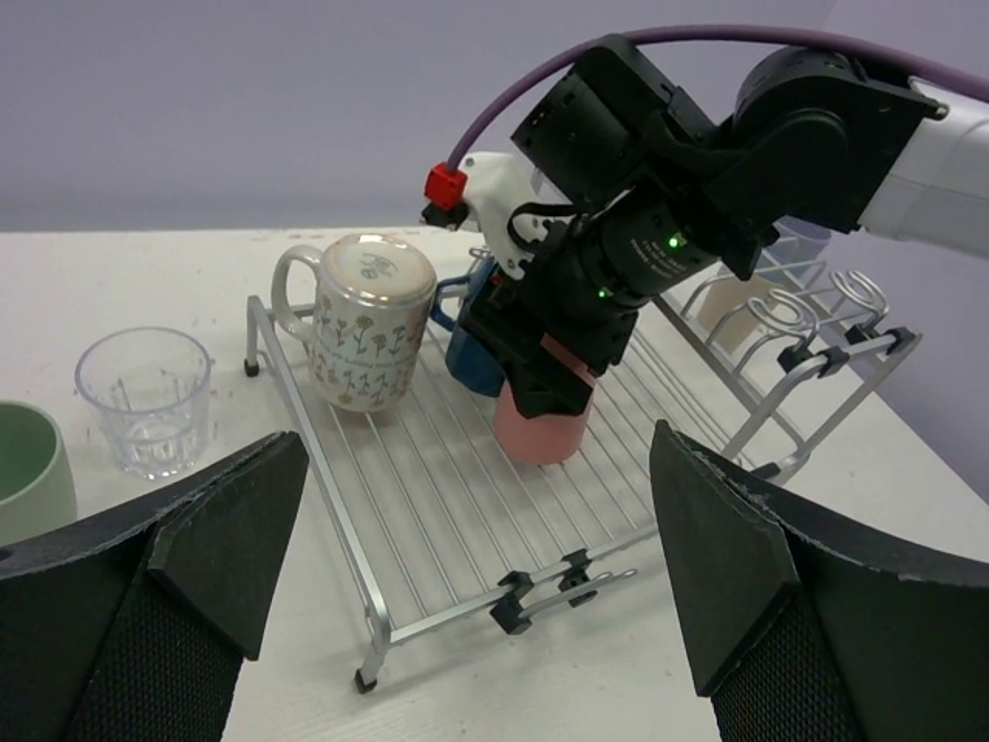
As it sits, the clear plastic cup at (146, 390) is 3.4 inches tall.
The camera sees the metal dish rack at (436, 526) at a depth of 19.3 inches.
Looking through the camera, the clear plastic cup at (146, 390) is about 18.4 inches away.
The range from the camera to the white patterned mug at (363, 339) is 17.1 inches.
